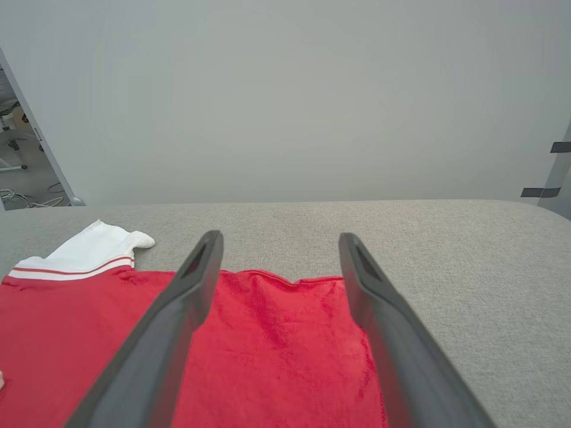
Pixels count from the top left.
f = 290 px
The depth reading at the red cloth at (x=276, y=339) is 248 millimetres.
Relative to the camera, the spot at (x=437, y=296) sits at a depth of 282 millimetres.
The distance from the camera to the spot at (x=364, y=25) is 495 millimetres.
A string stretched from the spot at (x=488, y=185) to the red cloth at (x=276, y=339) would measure 572 millimetres.
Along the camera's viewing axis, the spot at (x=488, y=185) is 604 millimetres out.
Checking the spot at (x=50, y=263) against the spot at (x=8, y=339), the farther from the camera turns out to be the spot at (x=50, y=263).
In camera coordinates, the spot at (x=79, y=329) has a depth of 266 millimetres.
